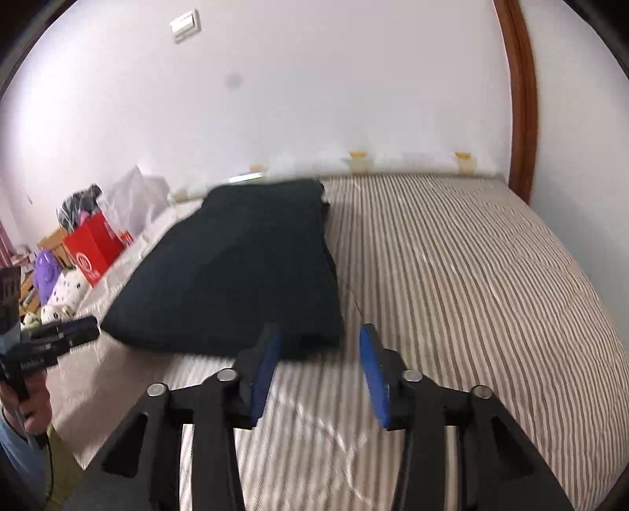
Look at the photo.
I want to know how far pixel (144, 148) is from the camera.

55.1 centimetres.

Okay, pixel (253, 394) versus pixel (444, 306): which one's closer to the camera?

Pixel (253, 394).

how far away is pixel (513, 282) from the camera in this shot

21.8 centimetres.

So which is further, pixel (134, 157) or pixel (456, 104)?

Pixel (134, 157).

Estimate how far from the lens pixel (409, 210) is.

36.4 centimetres.

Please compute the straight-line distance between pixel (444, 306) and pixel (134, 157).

90.4 centimetres.

